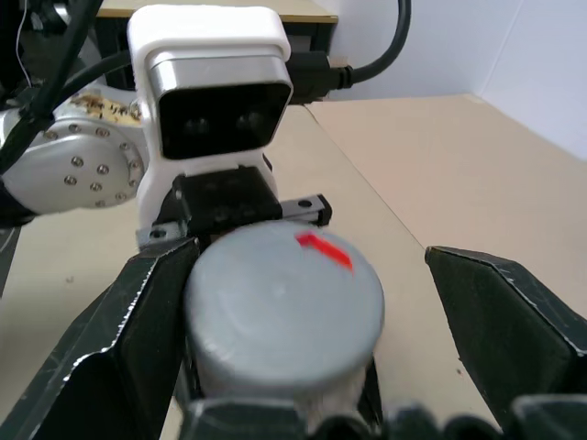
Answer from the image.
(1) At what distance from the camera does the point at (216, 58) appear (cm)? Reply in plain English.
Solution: Seen from the camera, the point at (216, 58) lies at a depth of 10.4 cm.
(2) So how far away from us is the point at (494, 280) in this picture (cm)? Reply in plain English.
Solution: The z-distance from the camera to the point at (494, 280) is 7.3 cm.
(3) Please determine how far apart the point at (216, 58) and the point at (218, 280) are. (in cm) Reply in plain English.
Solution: The point at (218, 280) lies at a distance from the point at (216, 58) of about 6.3 cm.
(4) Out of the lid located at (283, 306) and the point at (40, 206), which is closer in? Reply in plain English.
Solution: Of the lid located at (283, 306) and the point at (40, 206), the one in front from the camera's view is the lid located at (283, 306).
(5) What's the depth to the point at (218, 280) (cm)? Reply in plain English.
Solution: The depth of the point at (218, 280) is 8.7 cm.
